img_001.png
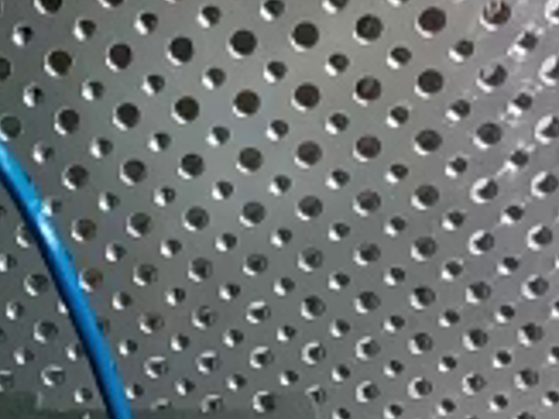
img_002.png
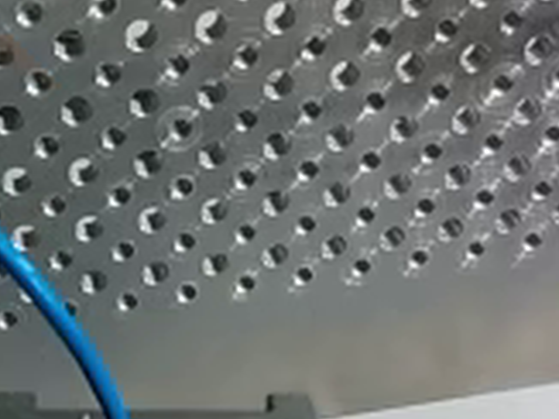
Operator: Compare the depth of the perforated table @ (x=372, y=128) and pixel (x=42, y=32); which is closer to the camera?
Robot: pixel (x=42, y=32)
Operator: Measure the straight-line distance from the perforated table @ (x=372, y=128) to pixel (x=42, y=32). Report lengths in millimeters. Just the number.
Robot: 106
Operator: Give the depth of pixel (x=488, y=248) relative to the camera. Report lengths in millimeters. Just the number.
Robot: 366
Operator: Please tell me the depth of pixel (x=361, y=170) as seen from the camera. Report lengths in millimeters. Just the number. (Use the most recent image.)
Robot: 335
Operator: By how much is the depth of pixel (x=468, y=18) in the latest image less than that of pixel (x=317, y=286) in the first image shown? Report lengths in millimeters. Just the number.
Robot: 64
